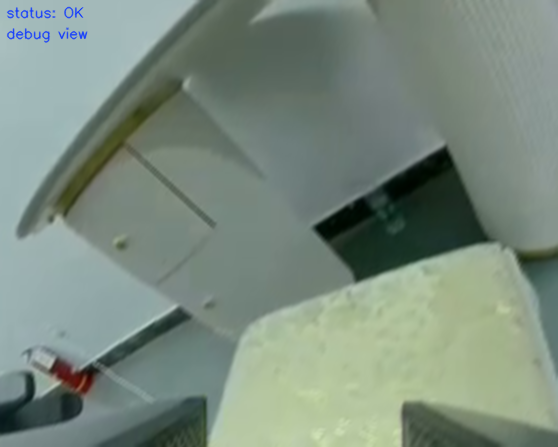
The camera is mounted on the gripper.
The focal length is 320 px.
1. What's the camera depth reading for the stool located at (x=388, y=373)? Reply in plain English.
The distance between the lens and the stool located at (x=388, y=373) is 245 millimeters.
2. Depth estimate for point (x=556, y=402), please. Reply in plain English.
Looking through the camera, point (x=556, y=402) is about 157 millimeters away.
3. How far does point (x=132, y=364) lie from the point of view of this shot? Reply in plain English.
The estimated depth of point (x=132, y=364) from the camera is 1438 millimeters.
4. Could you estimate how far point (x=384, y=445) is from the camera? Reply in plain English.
Point (x=384, y=445) appears at a camera distance of 206 millimeters.
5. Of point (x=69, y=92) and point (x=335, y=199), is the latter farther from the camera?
Yes
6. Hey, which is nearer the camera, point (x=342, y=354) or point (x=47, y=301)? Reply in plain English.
Checking point (x=342, y=354) against point (x=47, y=301), the one with less depth is point (x=342, y=354).
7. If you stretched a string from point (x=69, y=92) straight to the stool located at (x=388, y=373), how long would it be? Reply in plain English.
A straight line from point (x=69, y=92) to the stool located at (x=388, y=373) would be 855 millimeters long.
